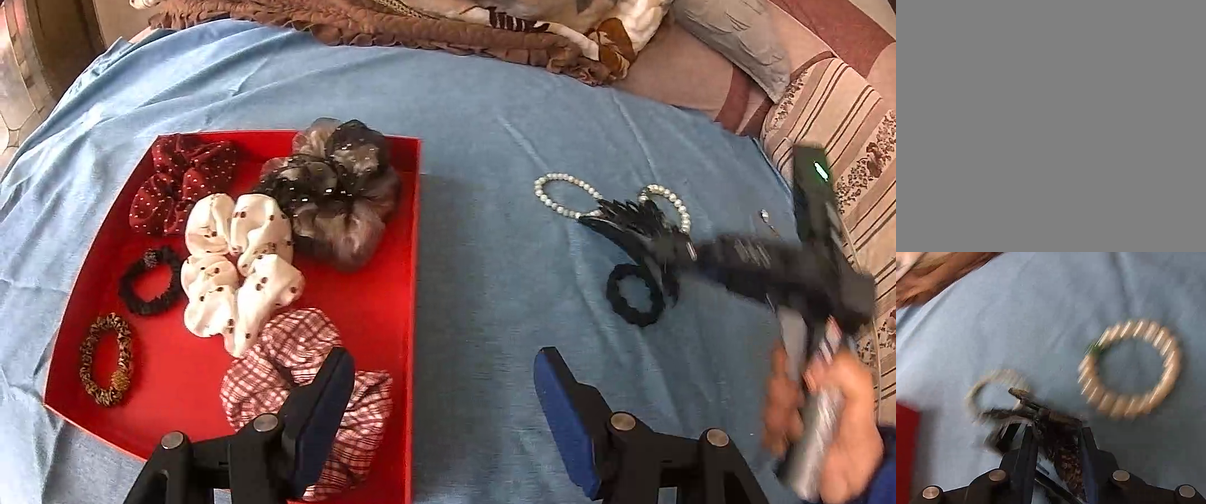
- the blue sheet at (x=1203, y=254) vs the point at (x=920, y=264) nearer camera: the blue sheet at (x=1203, y=254)
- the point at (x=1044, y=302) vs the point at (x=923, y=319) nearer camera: the point at (x=1044, y=302)
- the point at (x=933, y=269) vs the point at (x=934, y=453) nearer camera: the point at (x=934, y=453)
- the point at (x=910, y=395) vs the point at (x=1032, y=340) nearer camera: the point at (x=1032, y=340)
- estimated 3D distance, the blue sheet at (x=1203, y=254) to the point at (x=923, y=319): 48.7 cm
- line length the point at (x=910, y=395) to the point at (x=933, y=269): 24.5 cm
